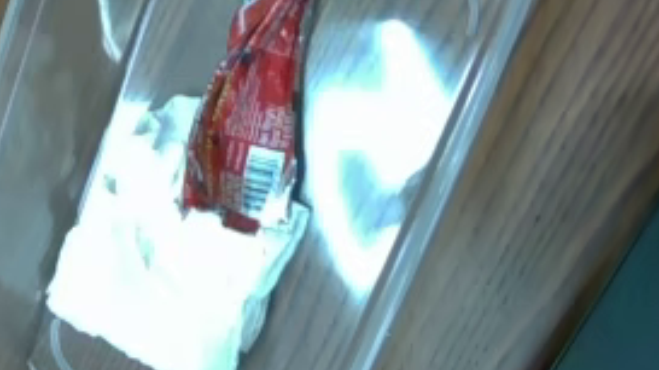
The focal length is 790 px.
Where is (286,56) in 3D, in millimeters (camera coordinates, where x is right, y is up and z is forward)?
(-21, 59, 368)

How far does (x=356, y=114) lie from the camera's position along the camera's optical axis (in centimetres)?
37.7

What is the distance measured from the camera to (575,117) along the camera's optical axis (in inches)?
14.17

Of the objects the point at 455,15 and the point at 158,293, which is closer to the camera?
the point at 455,15

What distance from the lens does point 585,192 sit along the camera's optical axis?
36.2cm

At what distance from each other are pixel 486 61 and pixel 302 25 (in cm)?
9.0

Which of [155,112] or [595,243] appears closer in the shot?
[595,243]

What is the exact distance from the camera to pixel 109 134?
0.402 meters

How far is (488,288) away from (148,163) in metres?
0.172

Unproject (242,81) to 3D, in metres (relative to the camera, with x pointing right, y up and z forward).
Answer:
(-0.041, 0.049, 0.367)

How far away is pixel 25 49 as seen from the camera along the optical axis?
1.021 ft

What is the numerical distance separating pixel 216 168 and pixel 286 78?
53 mm

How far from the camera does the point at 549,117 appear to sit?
1.188 feet

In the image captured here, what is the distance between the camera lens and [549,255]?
36.6cm

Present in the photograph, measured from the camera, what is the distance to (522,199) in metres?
0.366

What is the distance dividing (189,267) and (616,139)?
20.0cm

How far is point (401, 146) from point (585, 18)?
0.303 ft

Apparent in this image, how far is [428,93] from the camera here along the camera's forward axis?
14.57 inches

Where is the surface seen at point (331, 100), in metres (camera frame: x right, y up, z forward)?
(0.000, 0.040, 0.379)

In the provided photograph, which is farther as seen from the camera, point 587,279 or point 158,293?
point 158,293

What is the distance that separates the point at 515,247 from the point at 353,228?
0.072 meters
